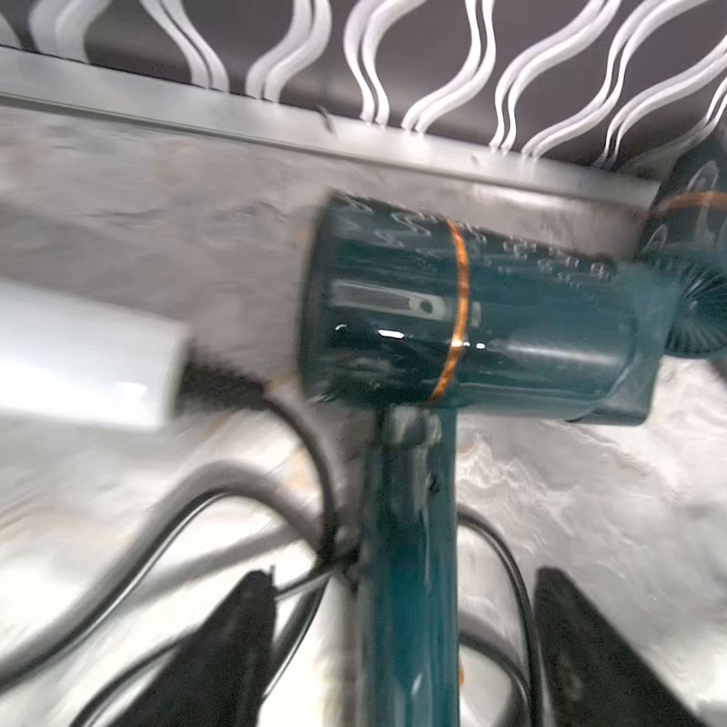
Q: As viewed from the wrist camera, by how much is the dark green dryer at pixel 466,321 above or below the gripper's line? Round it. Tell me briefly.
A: Approximately 3 cm up.
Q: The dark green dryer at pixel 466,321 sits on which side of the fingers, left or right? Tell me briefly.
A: Pretty sure it's right.
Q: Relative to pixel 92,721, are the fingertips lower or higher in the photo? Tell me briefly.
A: The fingertips are higher in the photo.
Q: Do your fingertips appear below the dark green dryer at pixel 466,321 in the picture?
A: Yes.
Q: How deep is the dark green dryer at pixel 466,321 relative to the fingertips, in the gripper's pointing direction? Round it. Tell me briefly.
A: Estimated 7 cm.
